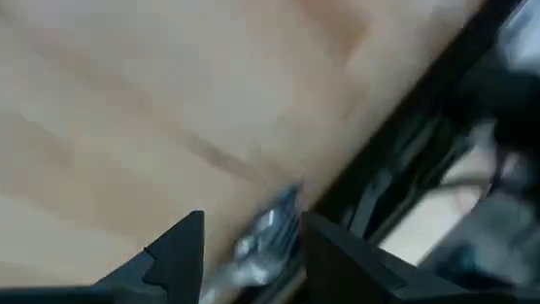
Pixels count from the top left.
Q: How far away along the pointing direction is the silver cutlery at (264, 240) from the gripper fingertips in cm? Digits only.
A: 11.1
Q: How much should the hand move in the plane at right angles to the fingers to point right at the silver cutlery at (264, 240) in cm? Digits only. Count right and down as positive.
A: (+1.5, +7.7)
